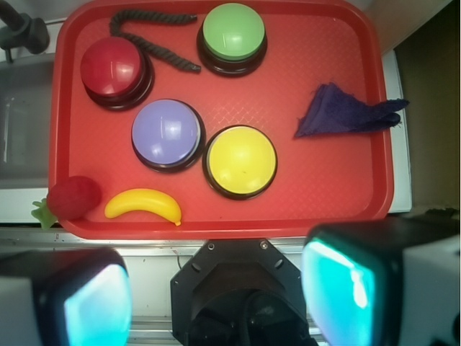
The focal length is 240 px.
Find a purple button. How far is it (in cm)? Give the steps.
Location: (166, 131)
Edges: (132, 135), (204, 135)
Apparent size = 204 − 132 = 72 px
Real size ≈ 7.7 cm
Distance = focal length × real size ÷ apparent size = 240 × 7.7 ÷ 72 = 25.7 cm
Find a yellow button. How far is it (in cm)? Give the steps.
Location: (242, 160)
Edges: (240, 125), (240, 199)
Apparent size = 199 − 125 = 74 px
Real size ≈ 7.9 cm
Distance = focal length × real size ÷ apparent size = 240 × 7.9 ÷ 74 = 25.6 cm
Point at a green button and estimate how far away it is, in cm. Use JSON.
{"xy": [232, 31], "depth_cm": 26.0}
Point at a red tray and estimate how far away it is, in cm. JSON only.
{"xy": [318, 174], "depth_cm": 28.4}
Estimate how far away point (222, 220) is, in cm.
27.9
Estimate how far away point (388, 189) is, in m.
0.271
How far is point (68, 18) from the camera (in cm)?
28.3
